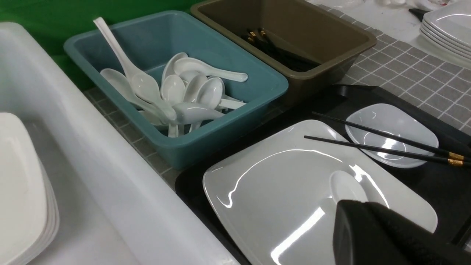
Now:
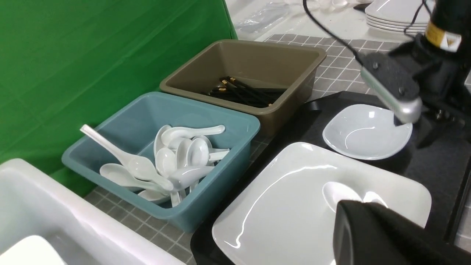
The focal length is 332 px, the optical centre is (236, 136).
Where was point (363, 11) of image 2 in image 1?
[418, 16]
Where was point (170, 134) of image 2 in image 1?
[185, 63]
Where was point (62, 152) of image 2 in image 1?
[66, 38]
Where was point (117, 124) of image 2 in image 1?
[133, 32]
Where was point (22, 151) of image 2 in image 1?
[24, 18]
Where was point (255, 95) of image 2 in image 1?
[285, 58]
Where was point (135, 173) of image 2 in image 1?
[137, 90]
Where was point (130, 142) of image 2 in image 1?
[141, 56]
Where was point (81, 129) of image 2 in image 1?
[94, 21]
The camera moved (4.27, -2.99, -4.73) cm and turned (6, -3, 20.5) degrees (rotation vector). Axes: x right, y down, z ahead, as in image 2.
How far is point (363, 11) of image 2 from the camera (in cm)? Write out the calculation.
Same point in image 1: (418, 16)
Lens distortion: small
Corrected for the turn = (418, 16) rotated by (-6, 3, -20.5) degrees = (385, -7)
Shift in x = 385 - 363 = 22 px
Pixels from centre = 385 - 236 = 149 px
Depth = (focal length * move right - pixels from centre * move ahead) / shift = (332 * 4.27 - 149 * (-4.73)) / 22 = (1417.64 - (-704.77)) / 22 = 2122.41 / 22 = 96.5 cm
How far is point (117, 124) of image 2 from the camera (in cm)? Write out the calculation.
Same point in image 1: (133, 32)
Lens distortion: small
Corrected for the turn = (133, 32) rotated by (-6, 3, -20.5) degrees = (131, 107)
Shift in y = 107 - 124 = -17 px
Pixels from centre = 107 - 136 = -29 px
Depth = (focal length * move down - pixels from centre * move ahead) / shift = (332 * (-2.99) - (-29) * (-4.73)) / (-17) = (-992.68 - 137.17) / (-17) = -1129.85 / (-17) = 66.5 cm
